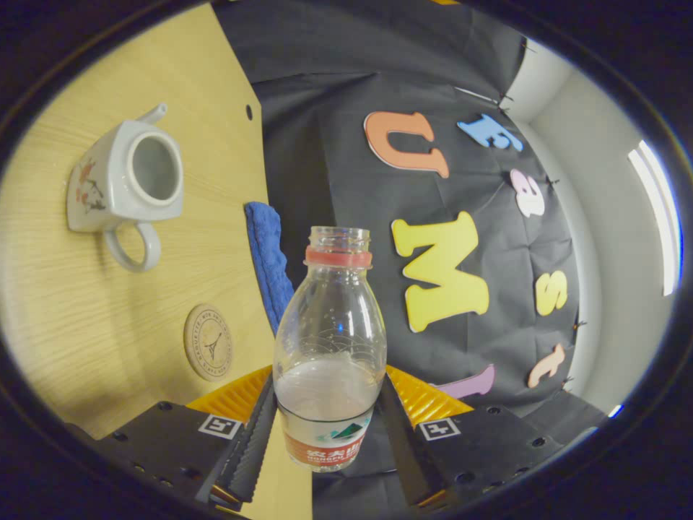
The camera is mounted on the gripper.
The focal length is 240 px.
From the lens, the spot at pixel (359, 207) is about twenty-six inches away.
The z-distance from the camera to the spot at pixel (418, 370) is twenty-four inches.
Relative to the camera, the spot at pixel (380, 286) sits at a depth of twenty-six inches.
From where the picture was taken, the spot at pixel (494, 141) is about thirty-two inches away.
